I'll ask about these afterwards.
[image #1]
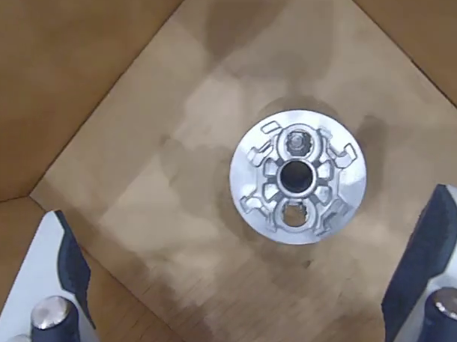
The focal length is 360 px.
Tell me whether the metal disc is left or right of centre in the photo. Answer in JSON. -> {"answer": "right"}
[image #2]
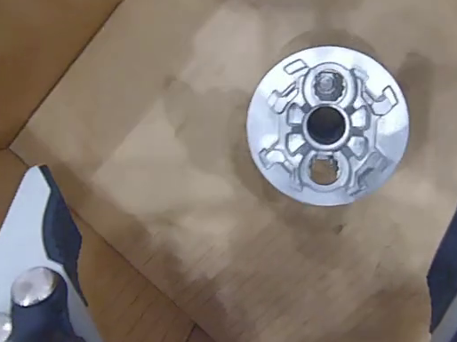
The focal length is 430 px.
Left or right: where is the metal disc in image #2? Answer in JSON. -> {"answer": "right"}
